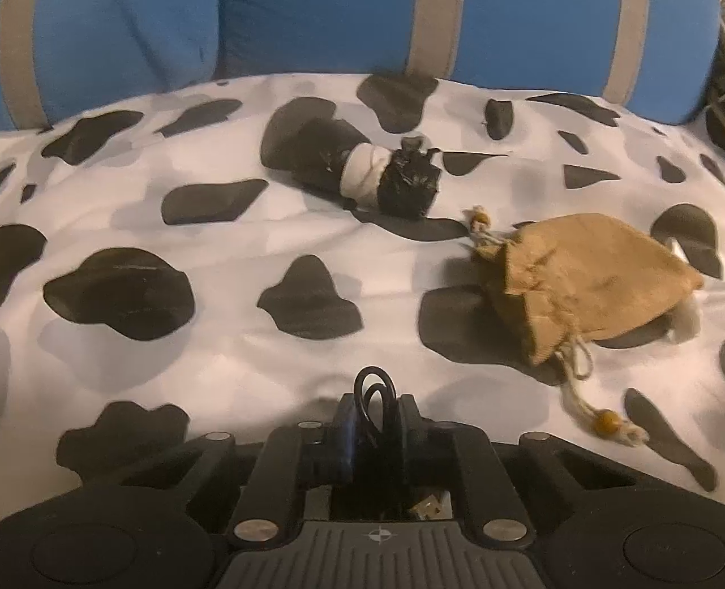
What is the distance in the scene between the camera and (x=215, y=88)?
325mm

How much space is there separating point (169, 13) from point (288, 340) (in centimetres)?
31.2

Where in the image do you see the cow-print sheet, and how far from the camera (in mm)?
[99, 214], 200 mm

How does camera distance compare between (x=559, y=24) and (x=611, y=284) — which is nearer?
(x=611, y=284)

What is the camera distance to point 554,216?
25.3 cm

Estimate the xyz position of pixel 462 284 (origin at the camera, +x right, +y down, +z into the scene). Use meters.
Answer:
(0.050, -0.005, 0.207)

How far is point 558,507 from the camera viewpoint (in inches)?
2.53

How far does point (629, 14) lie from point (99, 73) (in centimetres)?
52.7

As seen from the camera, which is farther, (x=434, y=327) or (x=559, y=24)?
(x=559, y=24)

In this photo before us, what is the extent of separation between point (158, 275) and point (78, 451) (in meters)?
0.091

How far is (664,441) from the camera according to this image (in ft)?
0.499

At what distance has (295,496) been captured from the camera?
0.070 m

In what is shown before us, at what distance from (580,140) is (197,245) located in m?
0.312

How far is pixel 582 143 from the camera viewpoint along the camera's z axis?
1.016 feet

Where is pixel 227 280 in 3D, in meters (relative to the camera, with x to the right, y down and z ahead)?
(-0.064, -0.007, 0.194)

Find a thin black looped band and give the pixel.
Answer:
[376, 387]

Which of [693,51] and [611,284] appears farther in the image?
[693,51]

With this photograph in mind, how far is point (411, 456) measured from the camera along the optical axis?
9.6 cm

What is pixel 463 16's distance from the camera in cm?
31.3

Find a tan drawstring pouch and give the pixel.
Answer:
(586,283)
